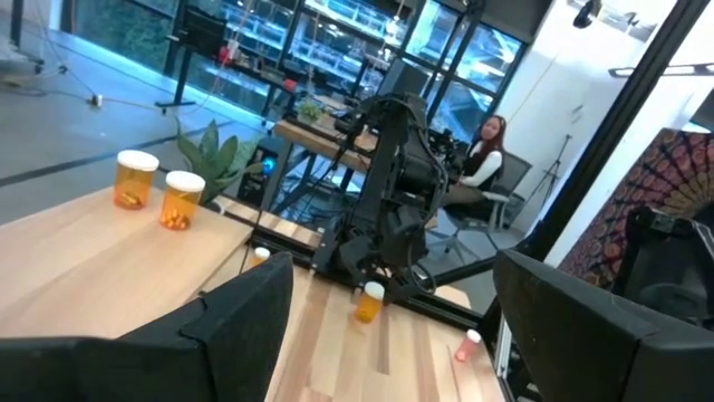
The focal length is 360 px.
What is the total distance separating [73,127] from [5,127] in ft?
1.395

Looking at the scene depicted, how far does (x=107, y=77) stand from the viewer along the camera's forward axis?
13.829 ft

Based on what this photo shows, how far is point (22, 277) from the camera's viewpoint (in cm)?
31.2

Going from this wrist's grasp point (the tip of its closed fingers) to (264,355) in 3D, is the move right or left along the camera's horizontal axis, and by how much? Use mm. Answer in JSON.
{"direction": "left", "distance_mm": 32}

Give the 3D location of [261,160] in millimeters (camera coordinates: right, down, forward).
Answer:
(-757, -339, 2762)

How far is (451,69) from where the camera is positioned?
454.3 cm

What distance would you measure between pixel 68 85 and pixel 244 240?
431.7 cm

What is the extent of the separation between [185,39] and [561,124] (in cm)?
477.9

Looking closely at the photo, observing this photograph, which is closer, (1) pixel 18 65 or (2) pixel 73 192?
(2) pixel 73 192

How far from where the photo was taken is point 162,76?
4.637 metres

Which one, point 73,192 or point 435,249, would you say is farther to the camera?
point 435,249

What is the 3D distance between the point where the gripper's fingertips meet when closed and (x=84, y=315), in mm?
320

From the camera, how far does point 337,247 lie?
0.803 m

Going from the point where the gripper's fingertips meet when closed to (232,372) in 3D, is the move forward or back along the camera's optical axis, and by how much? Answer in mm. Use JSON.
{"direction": "back", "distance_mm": 41}

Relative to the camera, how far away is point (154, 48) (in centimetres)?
457.8

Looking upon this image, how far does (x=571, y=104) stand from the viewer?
4.529 m

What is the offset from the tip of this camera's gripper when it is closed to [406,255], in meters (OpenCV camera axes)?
(0.059, 0.057, 0.435)

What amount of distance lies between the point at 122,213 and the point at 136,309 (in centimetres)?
17.5

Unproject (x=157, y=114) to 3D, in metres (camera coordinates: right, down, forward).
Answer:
(-2.205, -0.980, 3.901)

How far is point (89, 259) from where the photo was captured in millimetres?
361

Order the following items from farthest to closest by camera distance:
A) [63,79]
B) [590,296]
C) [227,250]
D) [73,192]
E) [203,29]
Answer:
[203,29] → [63,79] → [73,192] → [227,250] → [590,296]

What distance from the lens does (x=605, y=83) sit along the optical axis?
4.484 meters

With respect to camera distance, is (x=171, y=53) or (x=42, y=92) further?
(x=171, y=53)

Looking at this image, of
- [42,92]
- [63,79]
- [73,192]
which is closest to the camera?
[73,192]

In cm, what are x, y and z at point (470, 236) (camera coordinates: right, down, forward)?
(122.0, 35.1, 402.2)

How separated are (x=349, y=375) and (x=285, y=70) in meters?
4.412

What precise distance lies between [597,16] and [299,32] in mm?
3621
